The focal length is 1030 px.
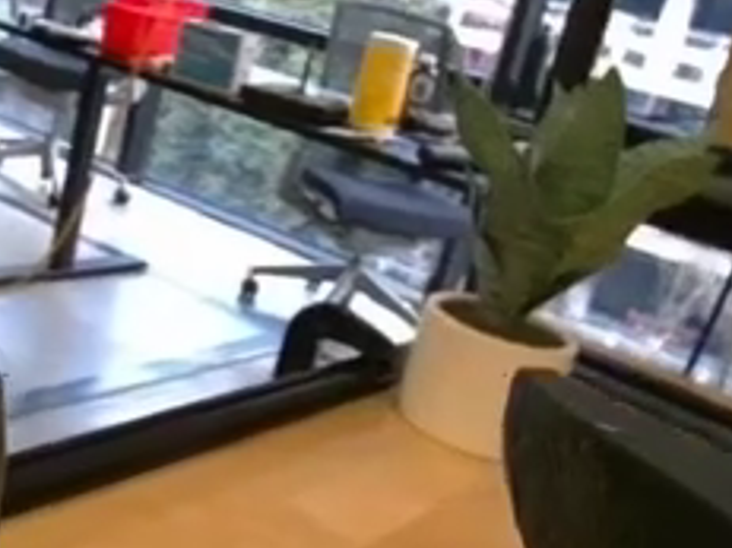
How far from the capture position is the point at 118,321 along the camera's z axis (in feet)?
10.169

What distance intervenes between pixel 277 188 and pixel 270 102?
1.506 m

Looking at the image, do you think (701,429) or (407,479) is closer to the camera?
(407,479)

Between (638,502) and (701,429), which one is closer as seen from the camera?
(638,502)

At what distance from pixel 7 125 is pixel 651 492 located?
492.1 centimetres

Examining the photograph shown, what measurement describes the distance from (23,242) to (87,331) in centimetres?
69.9

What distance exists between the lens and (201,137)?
4.189 meters

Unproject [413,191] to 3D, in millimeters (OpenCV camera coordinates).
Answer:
(132, -258, 3290)

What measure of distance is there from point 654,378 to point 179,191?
11.710 feet

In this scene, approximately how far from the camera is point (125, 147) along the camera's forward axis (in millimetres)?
4331

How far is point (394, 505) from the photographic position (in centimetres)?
57.0

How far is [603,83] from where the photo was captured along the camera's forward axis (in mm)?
619

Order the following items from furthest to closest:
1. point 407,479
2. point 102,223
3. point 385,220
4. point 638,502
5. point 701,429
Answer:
1. point 102,223
2. point 385,220
3. point 701,429
4. point 407,479
5. point 638,502

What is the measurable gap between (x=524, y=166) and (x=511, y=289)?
0.081m

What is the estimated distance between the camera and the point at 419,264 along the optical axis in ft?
11.550

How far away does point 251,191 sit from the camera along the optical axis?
4117 millimetres

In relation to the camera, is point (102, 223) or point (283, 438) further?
point (102, 223)

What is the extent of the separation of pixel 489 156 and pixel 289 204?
10.200 feet

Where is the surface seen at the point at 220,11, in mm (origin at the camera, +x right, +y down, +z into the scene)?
(-609, -1091, 4202)

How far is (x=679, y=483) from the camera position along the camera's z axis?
8.5cm

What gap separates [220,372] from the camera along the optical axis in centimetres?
296.5

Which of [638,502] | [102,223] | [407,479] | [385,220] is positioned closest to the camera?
[638,502]

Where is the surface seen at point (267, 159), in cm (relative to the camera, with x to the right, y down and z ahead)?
(-40.0, -45.3, 407.6)
